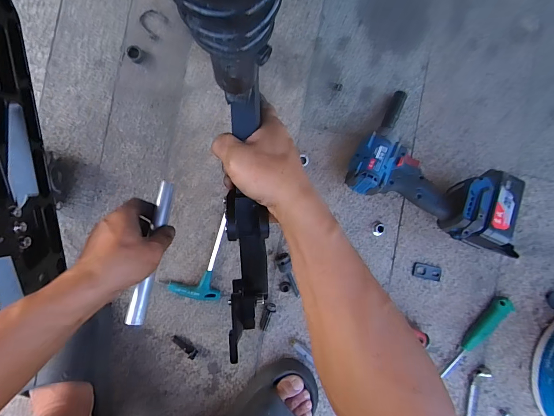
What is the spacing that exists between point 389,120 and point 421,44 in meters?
0.155

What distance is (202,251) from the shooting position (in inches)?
19.79

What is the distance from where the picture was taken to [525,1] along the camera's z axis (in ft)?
1.810

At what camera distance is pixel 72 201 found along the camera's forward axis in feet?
1.569

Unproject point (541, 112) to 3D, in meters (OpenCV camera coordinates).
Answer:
(0.486, -0.175, 0.569)

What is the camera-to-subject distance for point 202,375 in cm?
50.2

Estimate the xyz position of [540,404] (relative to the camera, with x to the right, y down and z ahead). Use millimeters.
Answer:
(463, 345, 545)

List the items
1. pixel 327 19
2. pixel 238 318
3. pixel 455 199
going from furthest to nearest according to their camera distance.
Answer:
pixel 327 19
pixel 455 199
pixel 238 318

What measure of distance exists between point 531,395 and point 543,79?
0.568 m

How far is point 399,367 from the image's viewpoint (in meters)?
0.215

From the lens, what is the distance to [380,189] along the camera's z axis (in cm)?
46.9

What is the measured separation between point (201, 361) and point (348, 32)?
0.601m

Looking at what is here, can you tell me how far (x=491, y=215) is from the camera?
45.1cm

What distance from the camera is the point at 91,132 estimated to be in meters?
0.483

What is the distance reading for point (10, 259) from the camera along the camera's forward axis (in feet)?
0.944

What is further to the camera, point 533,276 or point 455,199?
point 533,276

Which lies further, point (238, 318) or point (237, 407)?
point (237, 407)

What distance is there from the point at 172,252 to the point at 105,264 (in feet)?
0.725

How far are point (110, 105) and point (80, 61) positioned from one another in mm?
79

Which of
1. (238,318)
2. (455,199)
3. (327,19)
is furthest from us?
(327,19)

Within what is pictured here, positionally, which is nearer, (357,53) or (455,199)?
(455,199)

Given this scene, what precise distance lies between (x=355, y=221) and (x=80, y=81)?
0.493 metres

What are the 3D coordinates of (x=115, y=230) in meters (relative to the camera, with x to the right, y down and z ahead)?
(-0.156, 0.022, 0.298)
